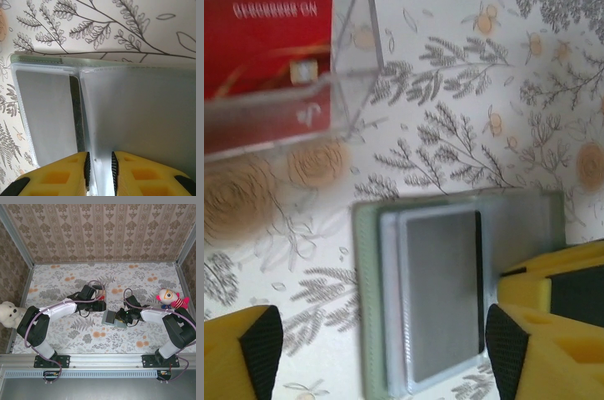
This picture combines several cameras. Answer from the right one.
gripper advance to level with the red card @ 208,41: 4.3 centimetres
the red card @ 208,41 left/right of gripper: left
